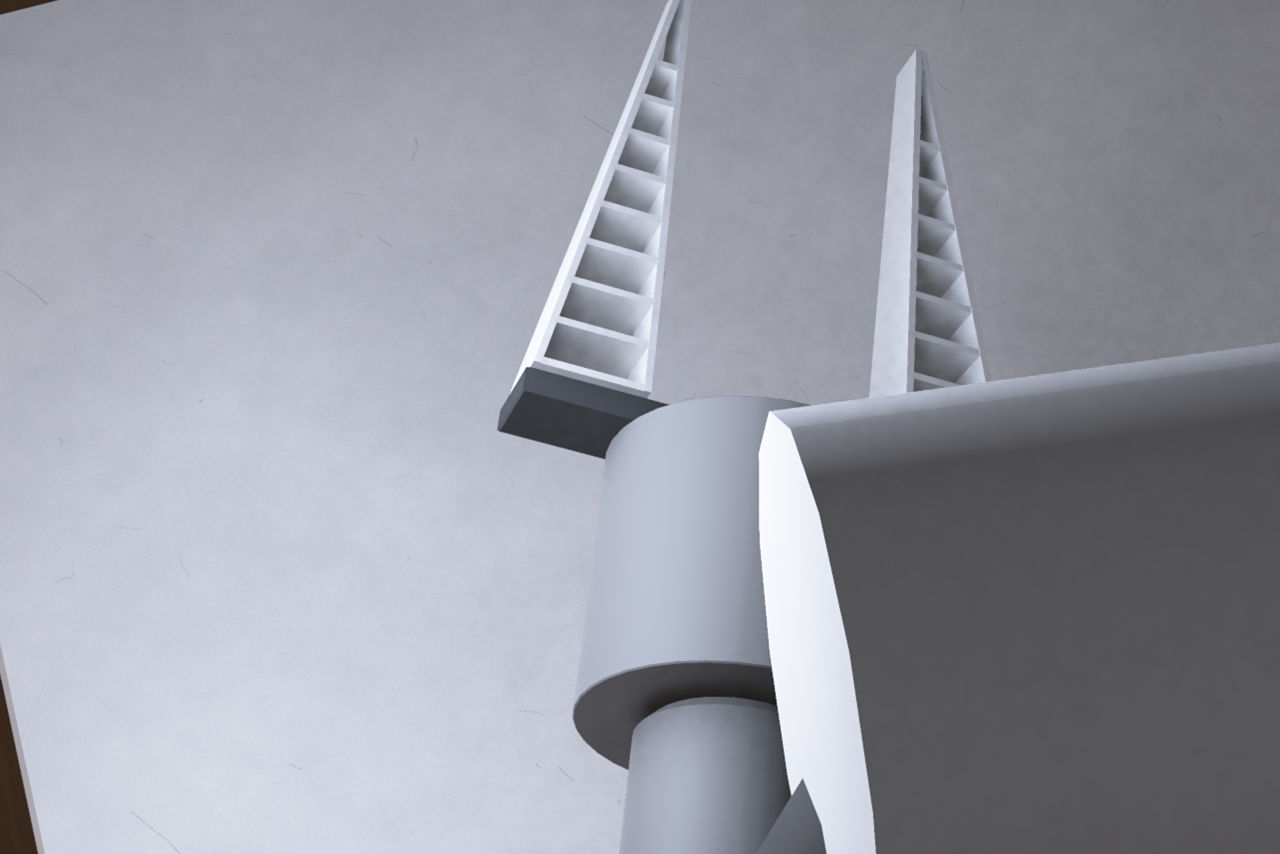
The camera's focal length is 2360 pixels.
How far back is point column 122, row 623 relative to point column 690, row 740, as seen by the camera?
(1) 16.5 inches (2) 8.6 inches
(2)
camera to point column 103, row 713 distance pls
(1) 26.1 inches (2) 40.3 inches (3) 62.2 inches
(1)
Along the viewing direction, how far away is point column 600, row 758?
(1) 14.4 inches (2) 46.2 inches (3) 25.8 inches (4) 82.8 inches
(3)
